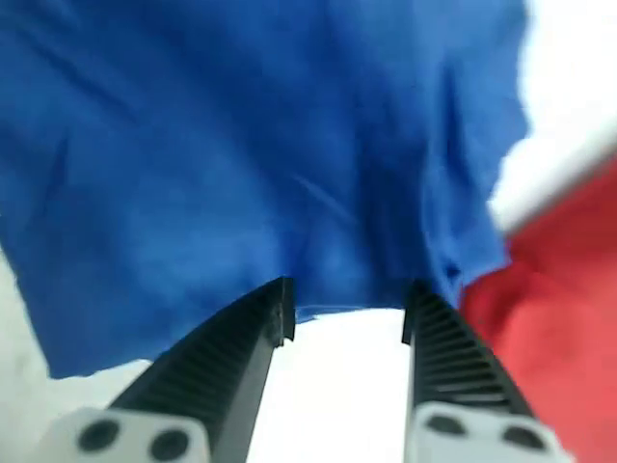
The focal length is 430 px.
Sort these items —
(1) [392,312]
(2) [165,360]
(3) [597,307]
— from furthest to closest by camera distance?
(1) [392,312]
(3) [597,307]
(2) [165,360]

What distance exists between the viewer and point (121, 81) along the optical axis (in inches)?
5.62

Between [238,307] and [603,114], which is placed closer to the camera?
[238,307]

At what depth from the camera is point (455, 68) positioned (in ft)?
0.449

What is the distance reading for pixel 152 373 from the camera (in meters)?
0.090

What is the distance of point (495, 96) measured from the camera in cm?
14.2

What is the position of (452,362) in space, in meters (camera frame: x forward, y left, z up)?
(0.095, -0.029, -0.028)

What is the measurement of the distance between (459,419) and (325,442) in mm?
152

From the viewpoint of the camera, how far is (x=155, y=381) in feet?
0.289

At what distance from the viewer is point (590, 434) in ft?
0.514

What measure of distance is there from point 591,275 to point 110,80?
0.171 metres

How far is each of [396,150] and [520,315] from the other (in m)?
0.072

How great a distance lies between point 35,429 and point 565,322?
0.782 feet

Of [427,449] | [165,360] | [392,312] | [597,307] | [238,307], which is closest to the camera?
[427,449]

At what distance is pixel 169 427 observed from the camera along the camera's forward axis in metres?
0.074

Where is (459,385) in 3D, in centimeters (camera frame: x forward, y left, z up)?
(8.8, -2.8, -3.1)

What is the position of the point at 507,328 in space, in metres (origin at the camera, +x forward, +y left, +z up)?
(0.152, -0.066, -0.034)

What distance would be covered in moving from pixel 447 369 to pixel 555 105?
10.7 cm

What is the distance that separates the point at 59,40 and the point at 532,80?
0.509ft

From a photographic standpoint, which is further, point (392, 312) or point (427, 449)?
point (392, 312)

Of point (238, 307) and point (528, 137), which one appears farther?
point (528, 137)

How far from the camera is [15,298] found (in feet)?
0.599

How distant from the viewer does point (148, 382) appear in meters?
0.088
